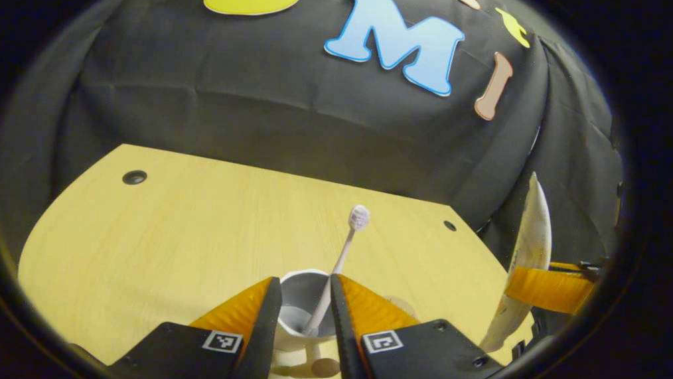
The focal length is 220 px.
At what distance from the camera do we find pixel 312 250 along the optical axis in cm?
33.7

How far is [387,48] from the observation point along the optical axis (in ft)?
1.475

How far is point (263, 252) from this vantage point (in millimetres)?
292

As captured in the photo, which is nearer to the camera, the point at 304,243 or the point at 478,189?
the point at 304,243

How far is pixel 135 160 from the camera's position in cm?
33.5

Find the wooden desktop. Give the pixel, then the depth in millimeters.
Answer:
(156, 243), 209 millimeters

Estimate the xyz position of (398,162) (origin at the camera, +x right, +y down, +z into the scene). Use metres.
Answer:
(0.197, -0.094, 0.646)

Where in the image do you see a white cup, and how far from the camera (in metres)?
[297, 338], 0.132 metres

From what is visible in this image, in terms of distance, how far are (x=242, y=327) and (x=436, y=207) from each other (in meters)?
0.795

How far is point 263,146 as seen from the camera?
1.707ft

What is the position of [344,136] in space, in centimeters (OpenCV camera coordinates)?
(2.5, -16.4, 56.4)

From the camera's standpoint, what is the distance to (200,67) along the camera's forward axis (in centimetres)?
37.3

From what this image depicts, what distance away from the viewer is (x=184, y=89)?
1.273 feet

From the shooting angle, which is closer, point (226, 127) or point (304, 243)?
point (304, 243)

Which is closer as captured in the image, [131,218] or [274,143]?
[131,218]

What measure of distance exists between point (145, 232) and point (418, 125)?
2.367 feet

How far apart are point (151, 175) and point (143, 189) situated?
6.1 cm

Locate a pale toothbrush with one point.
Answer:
[345, 247]

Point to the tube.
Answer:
(531, 243)

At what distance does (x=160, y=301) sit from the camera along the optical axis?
147mm

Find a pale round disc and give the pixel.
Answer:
[402,306]

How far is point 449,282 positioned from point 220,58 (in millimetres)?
806
